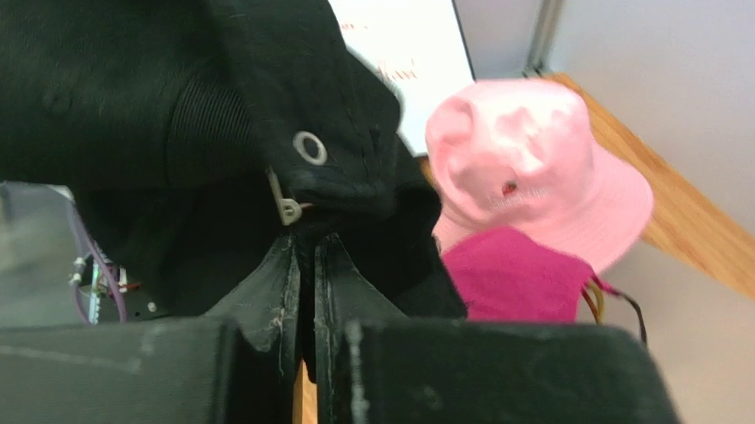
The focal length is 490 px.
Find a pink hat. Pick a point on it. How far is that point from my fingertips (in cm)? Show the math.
Where the fingertips would meet: at (313, 240), depth: about 14.9 cm
Pink hat: at (526, 176), depth: about 47.2 cm
Ahead = object depth - fingertip depth = 47.2 - 14.9 = 32.3 cm
Right of the fingertips: about 20.4 cm
Down from the fingertips: about -2.4 cm
Straight-line distance = sqrt(ahead^2 + right^2 + down^2) = sqrt(32.3^2 + 20.4^2 + (-2.4)^2) = 38.3 cm
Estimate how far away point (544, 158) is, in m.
0.468
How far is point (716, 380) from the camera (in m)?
0.512
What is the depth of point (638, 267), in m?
0.625
